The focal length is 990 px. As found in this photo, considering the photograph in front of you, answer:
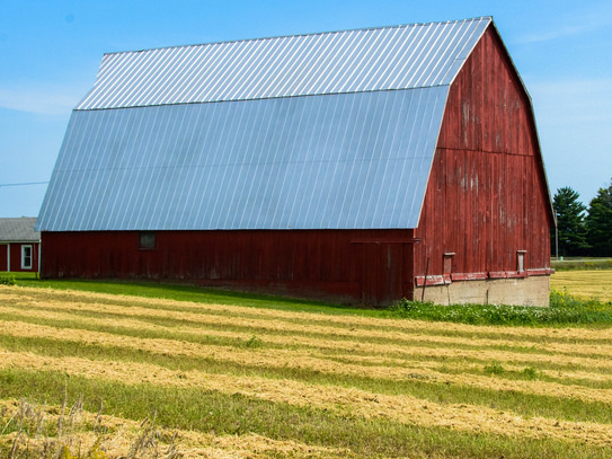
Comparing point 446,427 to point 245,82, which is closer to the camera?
point 446,427

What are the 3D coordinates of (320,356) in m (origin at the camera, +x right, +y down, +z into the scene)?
(0.32, 2.69, 21.04)

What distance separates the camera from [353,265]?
35.9 metres

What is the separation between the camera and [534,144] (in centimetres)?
4258

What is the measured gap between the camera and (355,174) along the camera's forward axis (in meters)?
37.0

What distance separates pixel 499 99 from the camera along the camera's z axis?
1591 inches

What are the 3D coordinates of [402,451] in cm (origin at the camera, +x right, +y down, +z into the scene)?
(119, 272, 1213)

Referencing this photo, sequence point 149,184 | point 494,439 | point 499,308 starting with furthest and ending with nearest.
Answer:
point 149,184
point 499,308
point 494,439

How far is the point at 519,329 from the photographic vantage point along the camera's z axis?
29664mm

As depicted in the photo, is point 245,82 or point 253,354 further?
point 245,82

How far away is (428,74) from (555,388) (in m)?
22.3

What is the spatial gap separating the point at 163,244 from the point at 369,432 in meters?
28.0

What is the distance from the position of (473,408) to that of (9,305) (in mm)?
19353

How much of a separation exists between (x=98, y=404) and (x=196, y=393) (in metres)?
1.93

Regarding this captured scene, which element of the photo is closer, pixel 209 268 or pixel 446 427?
pixel 446 427

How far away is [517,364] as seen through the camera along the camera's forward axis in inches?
821

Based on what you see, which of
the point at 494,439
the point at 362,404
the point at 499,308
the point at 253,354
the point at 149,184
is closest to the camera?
the point at 494,439

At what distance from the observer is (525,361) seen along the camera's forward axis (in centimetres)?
2139

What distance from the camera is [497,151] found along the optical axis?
1579 inches

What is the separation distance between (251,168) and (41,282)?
32.5 feet

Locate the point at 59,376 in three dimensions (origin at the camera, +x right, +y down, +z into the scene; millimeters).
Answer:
(-4100, 2444, 16941)

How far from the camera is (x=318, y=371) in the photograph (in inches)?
741

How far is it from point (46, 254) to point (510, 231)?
1972 centimetres
